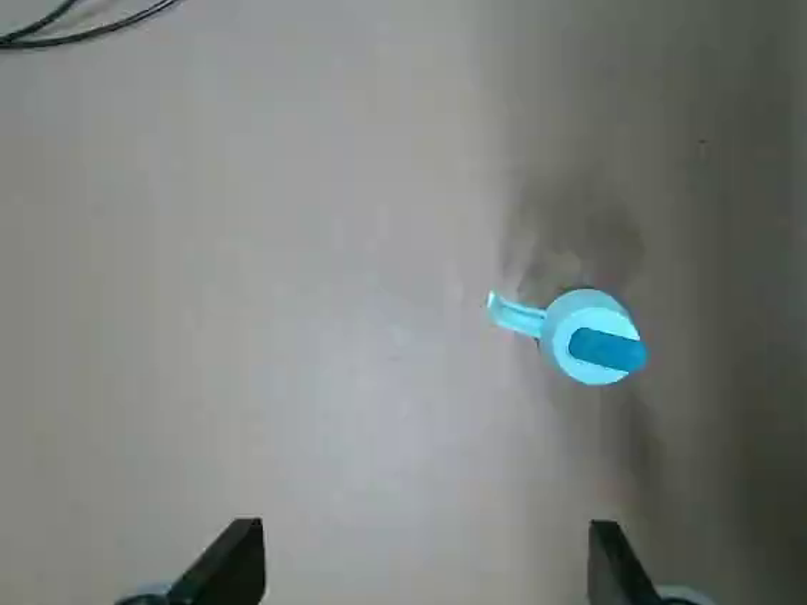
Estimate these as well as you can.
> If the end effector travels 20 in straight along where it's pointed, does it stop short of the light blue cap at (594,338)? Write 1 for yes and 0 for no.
0
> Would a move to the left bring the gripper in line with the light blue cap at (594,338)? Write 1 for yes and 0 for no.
0
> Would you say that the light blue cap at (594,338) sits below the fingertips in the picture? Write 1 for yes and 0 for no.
0
